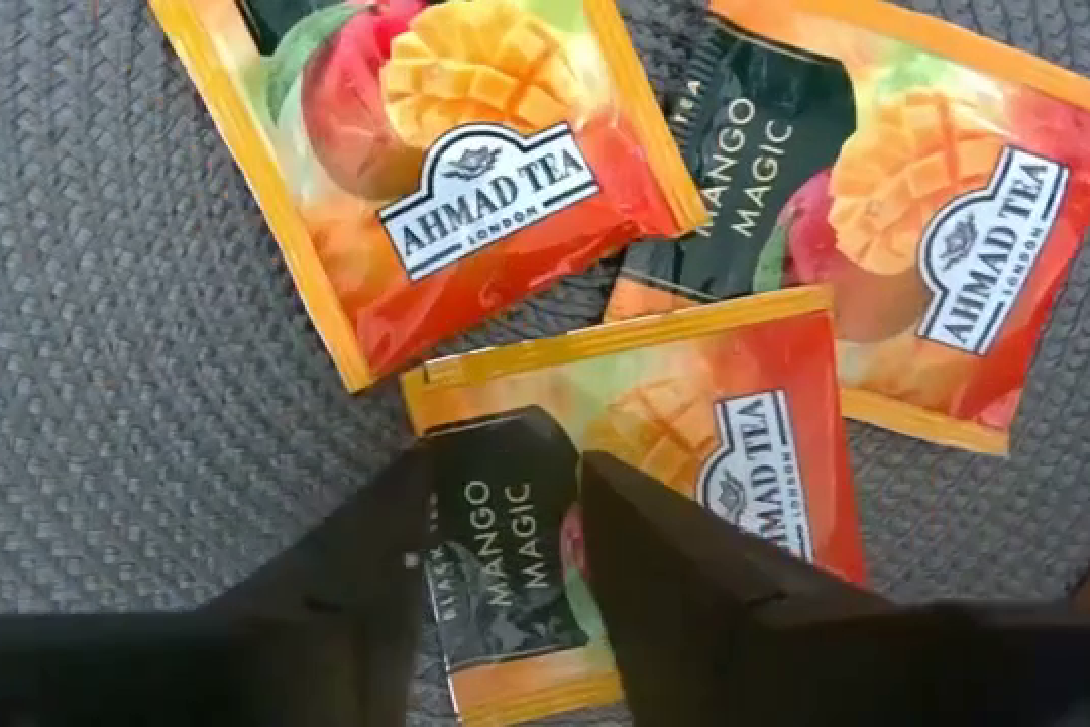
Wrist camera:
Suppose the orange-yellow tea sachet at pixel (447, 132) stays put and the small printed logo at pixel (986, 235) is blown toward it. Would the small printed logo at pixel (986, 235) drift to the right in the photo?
No
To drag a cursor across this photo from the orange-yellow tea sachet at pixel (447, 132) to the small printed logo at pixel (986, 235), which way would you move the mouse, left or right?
Right
